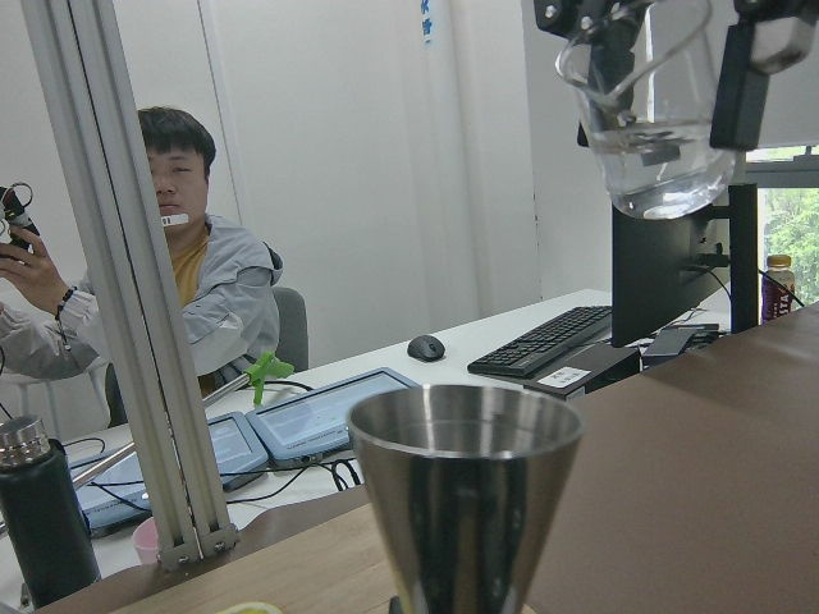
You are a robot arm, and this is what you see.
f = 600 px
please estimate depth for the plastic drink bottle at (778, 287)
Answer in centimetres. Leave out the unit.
110.2
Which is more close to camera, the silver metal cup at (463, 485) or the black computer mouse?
silver metal cup
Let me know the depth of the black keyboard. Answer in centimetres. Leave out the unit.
117.8
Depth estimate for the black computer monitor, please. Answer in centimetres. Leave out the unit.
92.4
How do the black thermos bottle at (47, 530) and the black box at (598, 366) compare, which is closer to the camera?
black thermos bottle
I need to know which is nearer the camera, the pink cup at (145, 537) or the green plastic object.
pink cup
